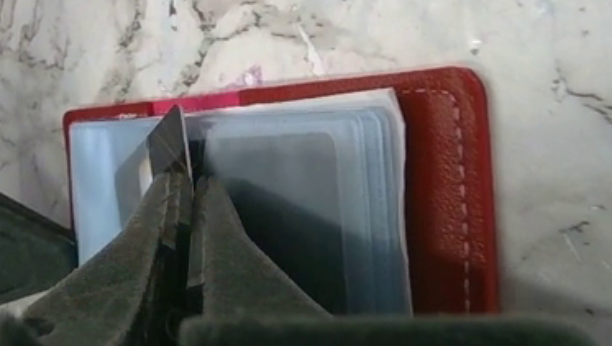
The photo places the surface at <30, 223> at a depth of 21.6 centimetres.
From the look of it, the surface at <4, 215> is 21.4 centimetres from the camera.
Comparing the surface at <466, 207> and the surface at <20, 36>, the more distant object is the surface at <20, 36>.
